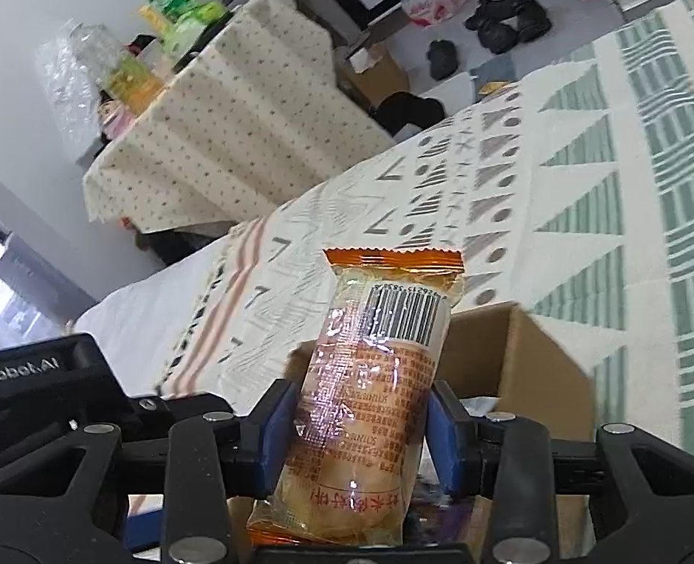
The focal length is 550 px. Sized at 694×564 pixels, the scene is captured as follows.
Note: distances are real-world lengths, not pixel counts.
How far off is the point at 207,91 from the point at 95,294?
122.0cm

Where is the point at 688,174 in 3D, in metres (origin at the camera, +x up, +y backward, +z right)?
(0.070, -0.313, 0.228)

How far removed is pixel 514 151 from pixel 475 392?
0.295 metres

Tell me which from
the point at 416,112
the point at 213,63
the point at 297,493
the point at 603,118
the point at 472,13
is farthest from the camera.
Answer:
the point at 472,13

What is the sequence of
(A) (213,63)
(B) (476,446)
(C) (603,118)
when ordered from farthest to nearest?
(A) (213,63) > (C) (603,118) > (B) (476,446)

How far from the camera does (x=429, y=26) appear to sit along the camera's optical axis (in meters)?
2.354

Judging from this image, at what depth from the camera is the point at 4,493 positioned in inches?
2.62

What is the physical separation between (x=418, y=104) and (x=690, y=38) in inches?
50.88

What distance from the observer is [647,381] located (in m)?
0.253

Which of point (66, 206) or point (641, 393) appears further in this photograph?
point (66, 206)

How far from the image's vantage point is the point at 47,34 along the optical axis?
61.85 inches

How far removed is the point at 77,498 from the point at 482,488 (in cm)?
6.9

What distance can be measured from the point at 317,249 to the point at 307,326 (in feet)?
0.429

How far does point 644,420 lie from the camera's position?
24.0 cm

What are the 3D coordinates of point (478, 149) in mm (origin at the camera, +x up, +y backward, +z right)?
(133, -533, 132)

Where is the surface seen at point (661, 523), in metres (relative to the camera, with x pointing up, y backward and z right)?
(-0.031, -0.057, 0.040)

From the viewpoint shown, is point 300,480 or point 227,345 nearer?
point 300,480

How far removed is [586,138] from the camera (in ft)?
1.381

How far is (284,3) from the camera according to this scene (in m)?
1.007

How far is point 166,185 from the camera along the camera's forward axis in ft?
3.134

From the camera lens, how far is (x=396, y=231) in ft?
1.836

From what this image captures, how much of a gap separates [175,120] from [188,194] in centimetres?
15.5

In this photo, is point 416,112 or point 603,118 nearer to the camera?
point 603,118
